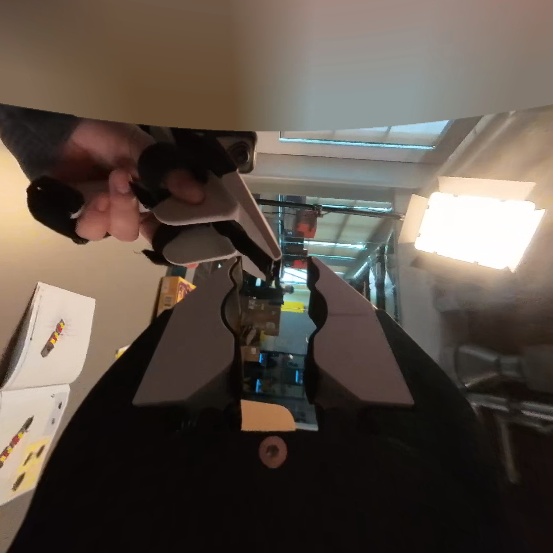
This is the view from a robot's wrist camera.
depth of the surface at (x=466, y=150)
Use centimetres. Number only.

251.1

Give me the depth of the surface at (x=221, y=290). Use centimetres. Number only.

10.4

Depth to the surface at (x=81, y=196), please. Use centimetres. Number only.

15.5

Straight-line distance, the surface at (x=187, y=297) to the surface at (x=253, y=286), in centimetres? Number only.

440.6

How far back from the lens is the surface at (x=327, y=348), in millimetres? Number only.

76

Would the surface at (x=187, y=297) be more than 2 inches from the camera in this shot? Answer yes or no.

yes

